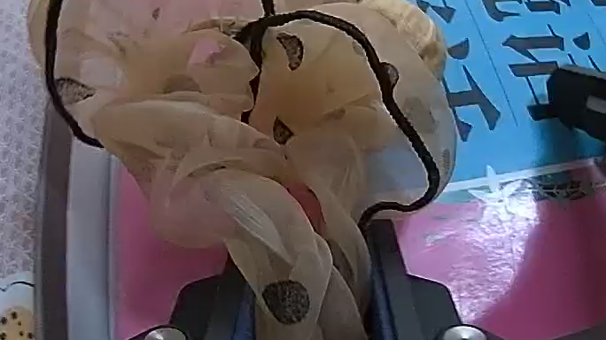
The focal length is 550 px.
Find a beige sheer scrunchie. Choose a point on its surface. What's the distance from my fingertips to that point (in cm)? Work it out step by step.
Where the fingertips would meet: pixel (316, 237), depth ~ 13.1 cm
Beige sheer scrunchie: pixel (274, 173), depth ~ 9.8 cm
Ahead = object depth - fingertip depth = 9.8 - 13.1 = -3.3 cm
Right of the fingertips ~ -0.8 cm
Down from the fingertips ~ -2.1 cm
Total distance = sqrt(ahead**2 + right**2 + down**2) = sqrt((-3.3)**2 + (-0.8)**2 + (-2.1)**2) = 4.0 cm
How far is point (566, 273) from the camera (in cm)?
13.2
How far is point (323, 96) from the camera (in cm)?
10.5
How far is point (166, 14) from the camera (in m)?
0.10
